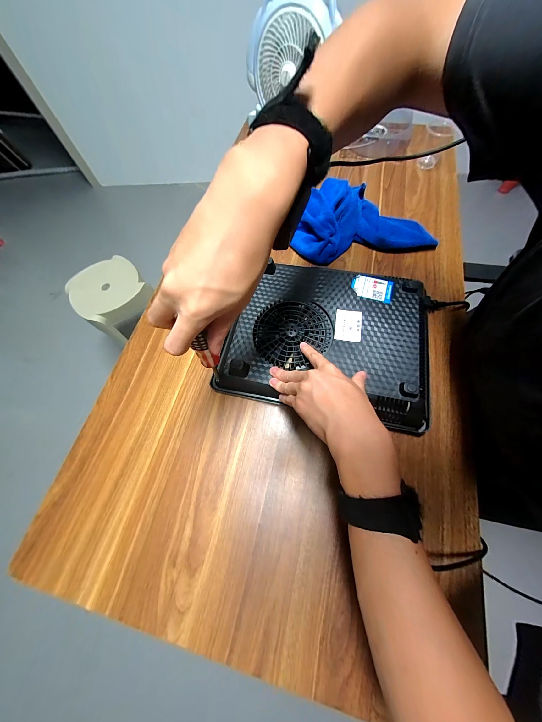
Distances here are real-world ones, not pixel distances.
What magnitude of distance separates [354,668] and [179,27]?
134.3 centimetres

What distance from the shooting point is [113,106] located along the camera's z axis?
3.976 ft

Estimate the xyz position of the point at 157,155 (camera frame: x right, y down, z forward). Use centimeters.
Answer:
(-70.1, -127.1, 147.8)

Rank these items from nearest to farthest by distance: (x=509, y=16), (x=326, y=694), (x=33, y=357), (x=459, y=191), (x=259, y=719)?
(x=509, y=16), (x=326, y=694), (x=259, y=719), (x=459, y=191), (x=33, y=357)

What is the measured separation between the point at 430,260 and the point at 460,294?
0.092m

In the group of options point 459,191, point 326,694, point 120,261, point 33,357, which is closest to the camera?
point 326,694

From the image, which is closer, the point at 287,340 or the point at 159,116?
the point at 287,340

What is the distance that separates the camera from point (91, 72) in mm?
1107

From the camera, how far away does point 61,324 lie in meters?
1.670

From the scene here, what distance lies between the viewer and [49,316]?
63.79 inches

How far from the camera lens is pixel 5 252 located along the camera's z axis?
1721 millimetres

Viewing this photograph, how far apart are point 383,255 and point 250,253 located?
0.441 metres

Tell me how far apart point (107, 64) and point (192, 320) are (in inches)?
63.12

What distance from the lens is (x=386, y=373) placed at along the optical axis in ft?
1.149

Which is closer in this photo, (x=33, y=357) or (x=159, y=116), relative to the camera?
(x=159, y=116)

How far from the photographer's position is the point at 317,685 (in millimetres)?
267

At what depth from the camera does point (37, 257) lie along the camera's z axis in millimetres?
1809

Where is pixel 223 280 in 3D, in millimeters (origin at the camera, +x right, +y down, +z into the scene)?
(-35, -59, 176)

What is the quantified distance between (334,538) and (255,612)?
12.7cm

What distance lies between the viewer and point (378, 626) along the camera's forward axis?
0.178 metres

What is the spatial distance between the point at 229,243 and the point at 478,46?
0.852ft

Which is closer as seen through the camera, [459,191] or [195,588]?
[195,588]

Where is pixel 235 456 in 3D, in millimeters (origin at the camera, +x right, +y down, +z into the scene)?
(-55, 145, 363)
